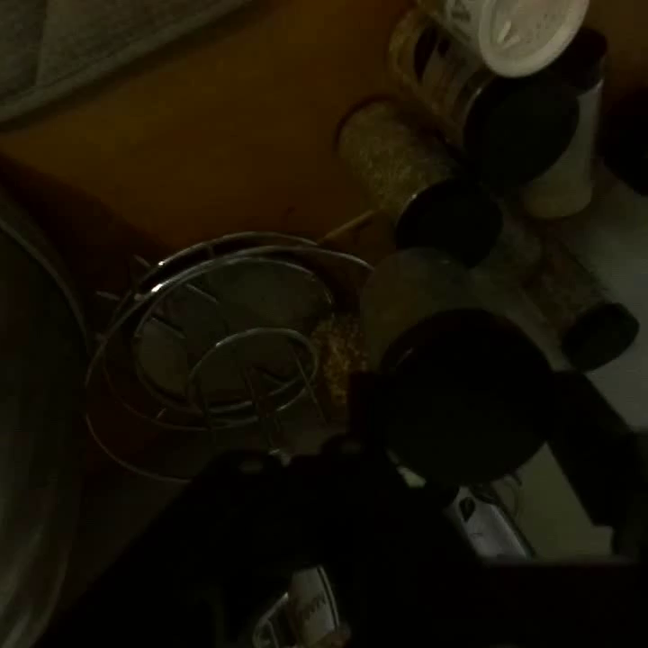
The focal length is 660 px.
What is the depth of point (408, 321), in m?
0.173
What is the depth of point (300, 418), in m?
0.425
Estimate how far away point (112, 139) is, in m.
0.287
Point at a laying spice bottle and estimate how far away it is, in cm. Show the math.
Pixel: (443, 210)
Opposite edges: (387, 213), (448, 156)
Size in the image = √((448 − 387)² + (213 − 156)²) = 83 px
Actual size ≈ 3.5 cm
Distance from the camera = focal length × actual size / size in the image = 660 × 3.5 / 83 = 27.8 cm
